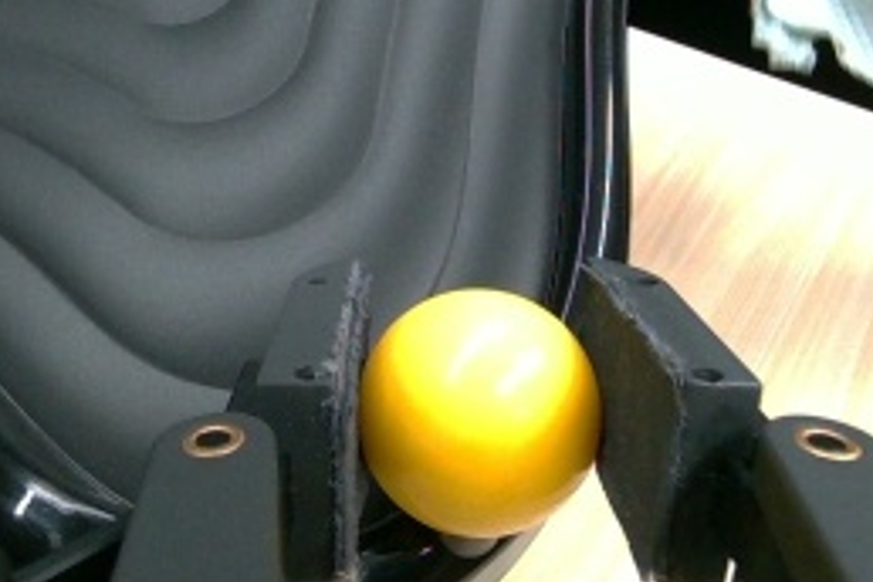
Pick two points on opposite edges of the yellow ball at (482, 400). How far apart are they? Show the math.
Real size ≈ 3.0 cm
Edge pixels: (482, 292), (482, 536)
Size in the image = 536 - 292 = 244 px
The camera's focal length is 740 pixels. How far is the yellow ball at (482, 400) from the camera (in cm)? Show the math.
Distance from the camera = focal length × real size / size in the image = 740 × 3.0 / 244 = 9.1 cm
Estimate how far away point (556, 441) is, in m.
0.088
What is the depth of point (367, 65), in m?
0.173
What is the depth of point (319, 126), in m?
0.166
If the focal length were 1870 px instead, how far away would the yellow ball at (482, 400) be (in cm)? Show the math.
Distance from the camera = focal length × real size / size in the image = 1870 × 3.0 / 244 = 23.0 cm
